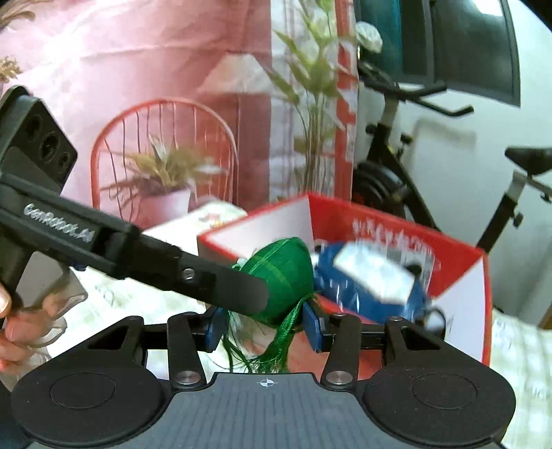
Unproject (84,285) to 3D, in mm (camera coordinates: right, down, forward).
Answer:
(-327, 79, 383)

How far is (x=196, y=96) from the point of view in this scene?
0.57m

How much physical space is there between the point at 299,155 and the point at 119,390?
33.79 inches

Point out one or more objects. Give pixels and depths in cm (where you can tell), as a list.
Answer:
- exercise bike [386, 148]: 91.6 cm
- red wire chair [168, 101]
- pouch [281, 276]: 13.8 cm
- potted plant [165, 179]: 62.9 cm
- blue packet [369, 279]: 24.9 cm

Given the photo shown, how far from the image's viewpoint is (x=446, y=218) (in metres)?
0.98

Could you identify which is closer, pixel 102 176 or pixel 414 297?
pixel 414 297

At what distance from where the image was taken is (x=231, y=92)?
0.61m

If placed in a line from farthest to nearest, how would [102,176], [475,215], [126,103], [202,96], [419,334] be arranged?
[475,215] → [202,96] → [102,176] → [126,103] → [419,334]

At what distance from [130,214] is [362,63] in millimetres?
1030

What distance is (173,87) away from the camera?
0.53m

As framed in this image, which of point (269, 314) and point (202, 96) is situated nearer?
point (269, 314)

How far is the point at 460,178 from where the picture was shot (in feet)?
2.89

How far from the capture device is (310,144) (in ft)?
2.72

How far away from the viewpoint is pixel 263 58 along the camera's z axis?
0.61m

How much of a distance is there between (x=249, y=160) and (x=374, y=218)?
481mm

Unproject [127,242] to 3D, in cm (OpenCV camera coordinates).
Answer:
(-4.9, 0.0, 8.3)

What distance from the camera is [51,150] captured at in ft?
0.41

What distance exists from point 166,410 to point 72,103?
2.175 ft
